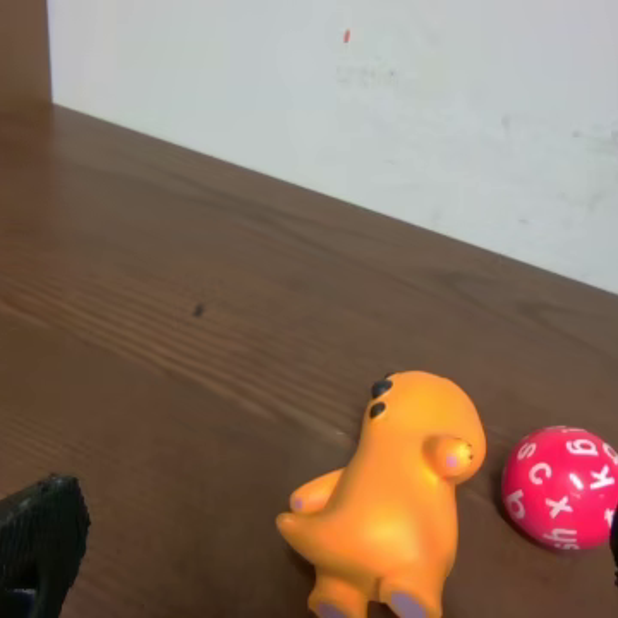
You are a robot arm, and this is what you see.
Quick one: tapping the orange toy to move it nearer the red lettered ball. left or right side, as seen in the image?
[a] left
[b] right
Answer: a
After a left-right flip of the image, is the orange toy to the right or left of the red lettered ball?
[a] left
[b] right
Answer: b
